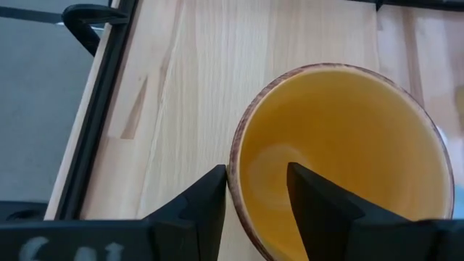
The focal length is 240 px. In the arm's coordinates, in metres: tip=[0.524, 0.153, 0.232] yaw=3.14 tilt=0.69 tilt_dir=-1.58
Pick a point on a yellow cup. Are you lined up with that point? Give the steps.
Yellow cup: at (330, 119)
Going straight down, the gripper lands at: (246, 192)
Offset right in the image ~ 0.043 m
Offset up in the image ~ 0.030 m
Image right, in the arm's axes = (cos(yaw), sin(yaw)) = (cos(3.14), sin(3.14)) = (-1.000, 0.002)
Image up, in the arm's axes = (-sin(yaw), cos(yaw)) = (-0.002, -1.000)
Move = offset right * image right + offset up * image up = 0.043 * (-1.000, 0.002) + 0.030 * (-0.002, -1.000) = (-0.043, -0.030) m
Goal = tip + move = (0.524, 0.153) + (-0.043, -0.030) = (0.481, 0.123) m
Length of the move = sqrt((-0.043)**2 + (-0.030)**2) = 0.052 m
Lined up (within 0.02 m)? 0.052 >= 0.02, so no
